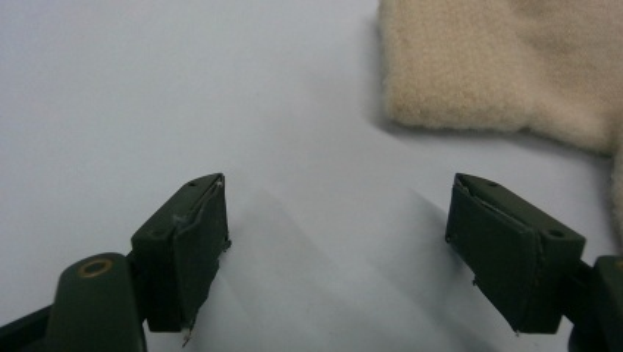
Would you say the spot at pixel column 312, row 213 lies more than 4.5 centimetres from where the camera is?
yes
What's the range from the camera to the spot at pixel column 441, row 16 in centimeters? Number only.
12.9
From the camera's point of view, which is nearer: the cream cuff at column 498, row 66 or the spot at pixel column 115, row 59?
cream cuff at column 498, row 66
